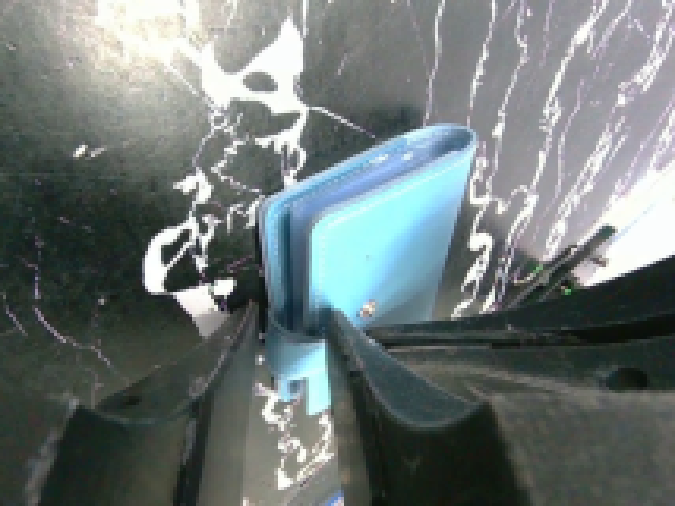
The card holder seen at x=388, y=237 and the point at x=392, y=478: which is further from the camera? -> the card holder seen at x=388, y=237
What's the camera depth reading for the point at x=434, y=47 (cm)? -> around 14 cm
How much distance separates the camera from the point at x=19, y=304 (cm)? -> around 9 cm
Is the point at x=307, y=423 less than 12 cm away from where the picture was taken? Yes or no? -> no
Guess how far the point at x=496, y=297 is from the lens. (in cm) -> around 33 cm
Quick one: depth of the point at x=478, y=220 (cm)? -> around 24 cm
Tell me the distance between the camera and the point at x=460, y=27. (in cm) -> around 15 cm
